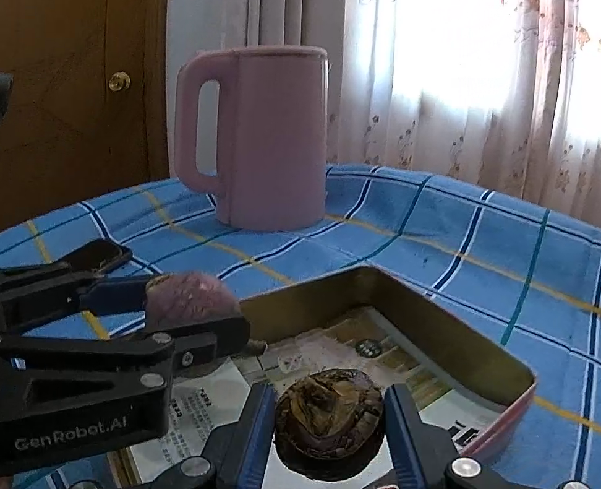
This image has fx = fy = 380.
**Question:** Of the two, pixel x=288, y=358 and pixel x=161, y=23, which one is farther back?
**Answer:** I think pixel x=161, y=23.

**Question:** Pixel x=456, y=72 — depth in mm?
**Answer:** Maybe 1095 mm.

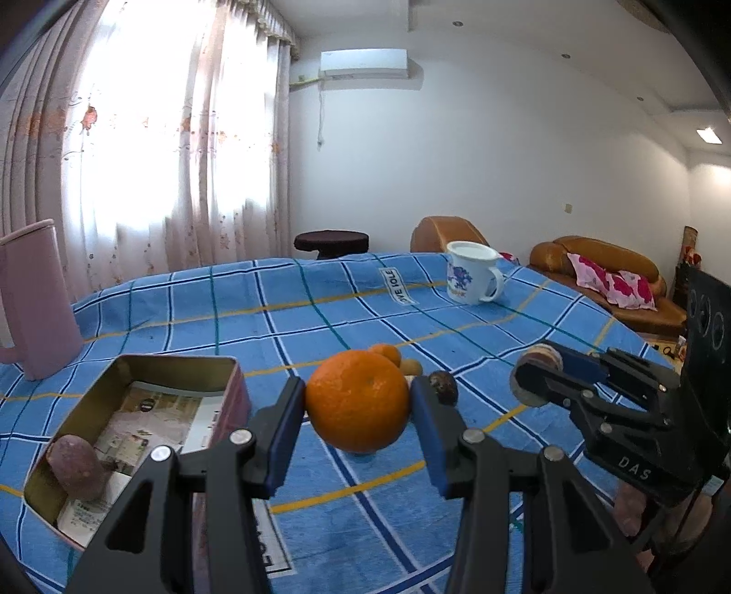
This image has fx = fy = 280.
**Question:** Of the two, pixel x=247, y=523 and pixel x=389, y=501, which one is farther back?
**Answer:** I think pixel x=389, y=501.

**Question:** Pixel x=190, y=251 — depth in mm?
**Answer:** Maybe 1235 mm.

